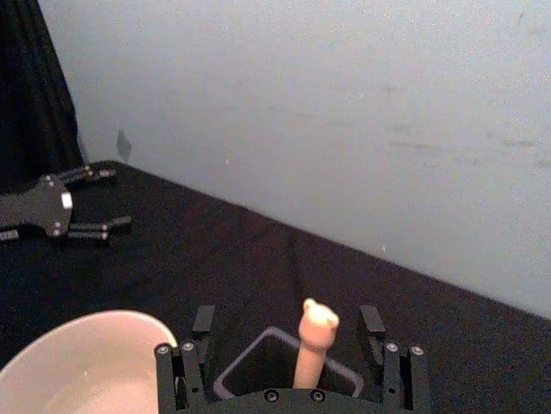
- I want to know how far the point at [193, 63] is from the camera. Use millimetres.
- about 569 millimetres
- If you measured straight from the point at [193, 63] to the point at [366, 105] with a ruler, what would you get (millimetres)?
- about 305 millimetres
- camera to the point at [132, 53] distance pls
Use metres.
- about 0.655 metres
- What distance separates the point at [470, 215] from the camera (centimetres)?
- about 39.5 centimetres
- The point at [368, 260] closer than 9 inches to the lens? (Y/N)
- N
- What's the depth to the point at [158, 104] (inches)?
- about 26.3 inches
